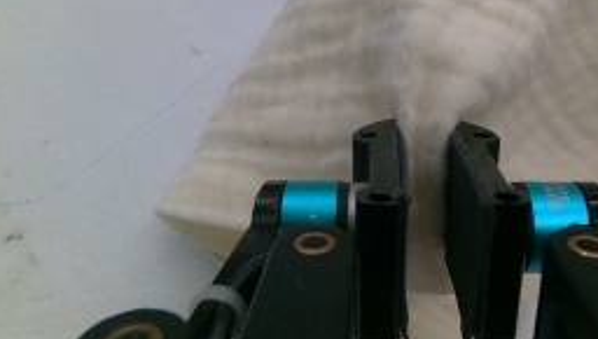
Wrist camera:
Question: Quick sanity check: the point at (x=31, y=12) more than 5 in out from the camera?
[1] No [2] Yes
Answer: [2] Yes

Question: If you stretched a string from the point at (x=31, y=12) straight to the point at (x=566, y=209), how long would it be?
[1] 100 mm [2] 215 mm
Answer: [2] 215 mm

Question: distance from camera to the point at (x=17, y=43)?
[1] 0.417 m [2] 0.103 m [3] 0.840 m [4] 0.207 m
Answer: [4] 0.207 m

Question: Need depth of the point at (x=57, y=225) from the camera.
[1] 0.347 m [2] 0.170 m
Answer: [2] 0.170 m

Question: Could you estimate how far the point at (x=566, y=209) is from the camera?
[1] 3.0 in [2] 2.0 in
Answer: [1] 3.0 in

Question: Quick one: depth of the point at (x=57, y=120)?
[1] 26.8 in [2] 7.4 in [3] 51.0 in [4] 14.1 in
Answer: [2] 7.4 in

